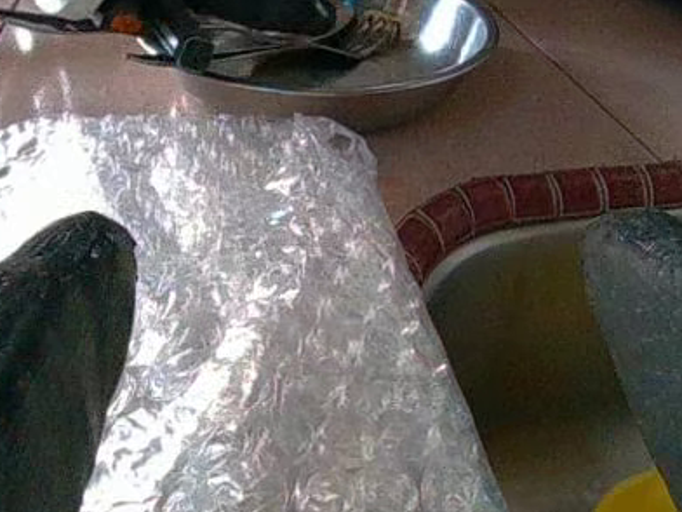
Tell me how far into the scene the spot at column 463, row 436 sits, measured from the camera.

~5.7 in

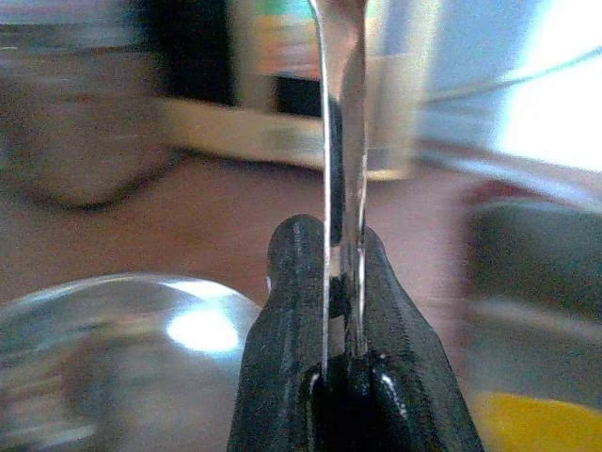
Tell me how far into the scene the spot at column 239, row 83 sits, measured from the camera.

~11.6 in

